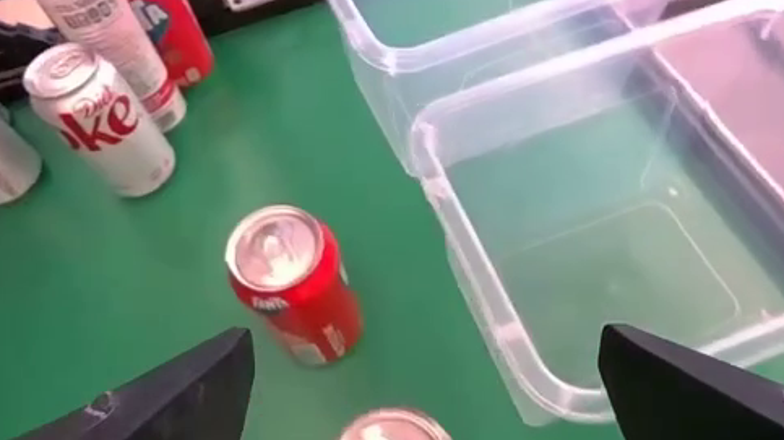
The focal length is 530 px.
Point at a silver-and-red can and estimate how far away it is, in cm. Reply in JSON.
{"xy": [286, 268], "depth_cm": 28.7}
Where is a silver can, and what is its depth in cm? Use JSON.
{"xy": [80, 94], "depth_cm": 37.7}
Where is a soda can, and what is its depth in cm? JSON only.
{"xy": [85, 2], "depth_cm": 38.2}
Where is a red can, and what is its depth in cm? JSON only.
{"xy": [177, 41], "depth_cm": 48.5}
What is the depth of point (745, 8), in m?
0.31
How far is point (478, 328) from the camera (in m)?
0.39
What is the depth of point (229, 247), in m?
0.29
